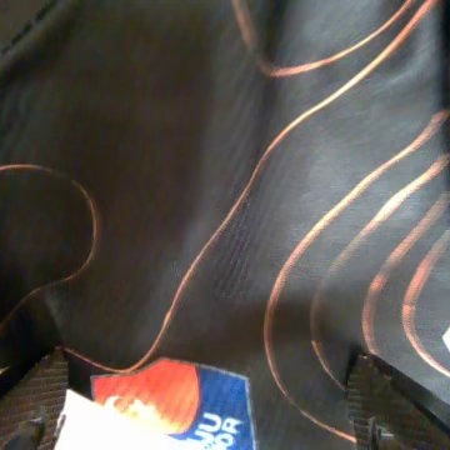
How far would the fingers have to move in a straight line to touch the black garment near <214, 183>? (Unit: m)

The straight-line distance between the gripper tips and the black garment near <214, 183> is 0.04 m.

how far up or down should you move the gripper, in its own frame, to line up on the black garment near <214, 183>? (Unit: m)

The up/down move of the end effector in its own frame that lines it up with the black garment near <214, 183> is 0.04 m up.

